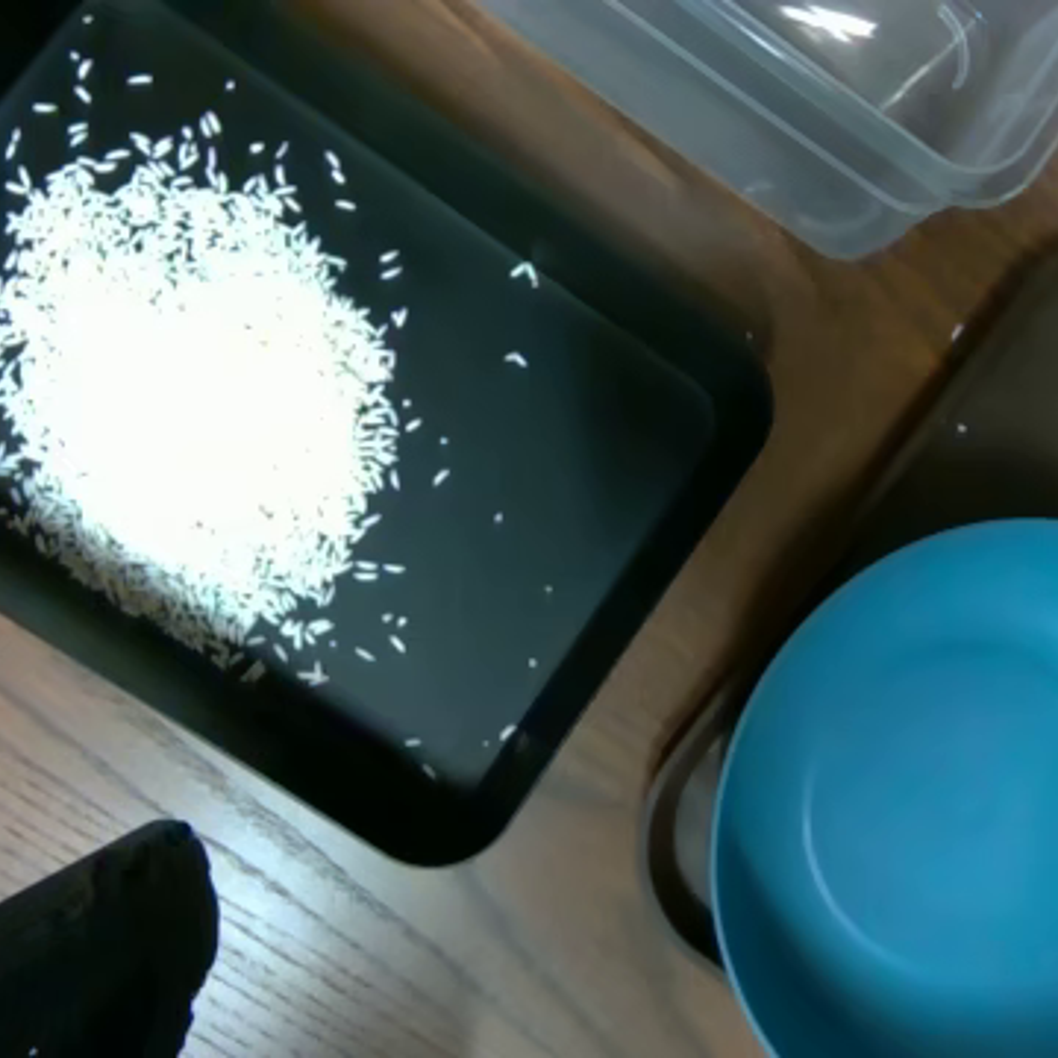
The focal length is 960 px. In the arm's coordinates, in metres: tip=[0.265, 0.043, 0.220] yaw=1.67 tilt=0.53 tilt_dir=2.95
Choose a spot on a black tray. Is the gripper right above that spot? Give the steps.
Black tray: at (592, 445)
Spot straight below the gripper: (536, 661)
Gap right in the picture ≈ 0.017 m
Gap up in the picture ≈ 0.073 m
Picture right, in the arm's axes = (cos(yaw), sin(yaw)) = (cos(1.67), sin(1.67)) = (-0.099, 0.995)
Picture up, in the arm's axes = (-sin(yaw), cos(yaw)) = (-0.995, -0.099)
Move = gap right × picture right + gap up × picture up = 0.017 × (-0.099, 0.995) + 0.073 × (-0.995, -0.099) = (-0.074, 0.010) m
Goal = tip + move = (0.265, 0.043) + (-0.074, 0.010) = (0.191, 0.053) m
Distance to move = √((-0.074)² + 0.010²) = 0.075 m
Lined up (within 0.02 m)? 0.075 ≥ 0.02, so no
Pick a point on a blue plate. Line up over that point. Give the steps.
Blue plate: at (1021, 692)
Spot straight below the gripper: (536, 661)
Gap right in the picture ≈ 0.172 m
Gap up in the picture ≈ -0.010 m
Picture right, in the arm's axes = (cos(yaw), sin(yaw)) = (cos(1.67), sin(1.67)) = (-0.099, 0.995)
Picture up, in the arm's axes = (-sin(yaw), cos(yaw)) = (-0.995, -0.099)
Move = gap right × picture right + gap up × picture up = 0.172 × (-0.099, 0.995) + (-0.010) × (-0.995, -0.099) = (-0.007, 0.172) m
Goal = tip + move = (0.265, 0.043) + (-0.007, 0.172) = (0.258, 0.215) m
Distance to move = √((-0.007)² + 0.172²) = 0.172 m
Lined up before the move (within 0.02 m)? 0.172 ≥ 0.02, so no
